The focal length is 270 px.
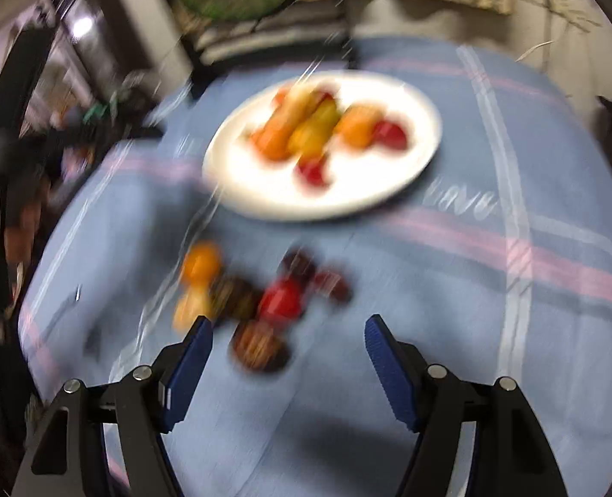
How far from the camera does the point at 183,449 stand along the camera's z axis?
0.486ft

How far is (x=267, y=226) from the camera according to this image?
0.807ft

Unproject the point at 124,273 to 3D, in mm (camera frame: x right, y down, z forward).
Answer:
(-214, 29, 258)

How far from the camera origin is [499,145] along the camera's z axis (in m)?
0.225

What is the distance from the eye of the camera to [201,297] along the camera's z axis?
0.194m

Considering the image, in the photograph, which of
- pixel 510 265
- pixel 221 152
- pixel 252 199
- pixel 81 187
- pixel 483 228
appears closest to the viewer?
pixel 510 265

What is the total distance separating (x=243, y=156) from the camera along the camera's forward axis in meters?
0.297

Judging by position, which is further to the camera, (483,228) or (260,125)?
(260,125)

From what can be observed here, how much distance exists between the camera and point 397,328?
6.80 inches

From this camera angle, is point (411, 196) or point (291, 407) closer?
point (291, 407)

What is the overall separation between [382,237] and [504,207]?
0.127 m

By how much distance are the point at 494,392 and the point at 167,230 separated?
0.315m

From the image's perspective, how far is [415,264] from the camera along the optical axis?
19.3cm

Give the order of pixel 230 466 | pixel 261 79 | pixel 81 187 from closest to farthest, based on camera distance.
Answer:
1. pixel 230 466
2. pixel 261 79
3. pixel 81 187

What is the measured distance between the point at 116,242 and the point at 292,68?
1.462 feet

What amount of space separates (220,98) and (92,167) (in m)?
1.733

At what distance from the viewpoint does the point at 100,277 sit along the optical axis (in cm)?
26.6

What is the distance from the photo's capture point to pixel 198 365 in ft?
0.286

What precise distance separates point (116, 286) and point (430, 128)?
1.280ft

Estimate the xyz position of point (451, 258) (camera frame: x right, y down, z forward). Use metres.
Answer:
(0.116, 0.008, 0.187)

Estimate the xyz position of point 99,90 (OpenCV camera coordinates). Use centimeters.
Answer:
(-138.8, -110.1, 113.5)

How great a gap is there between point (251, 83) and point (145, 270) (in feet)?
1.297

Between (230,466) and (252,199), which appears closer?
(230,466)
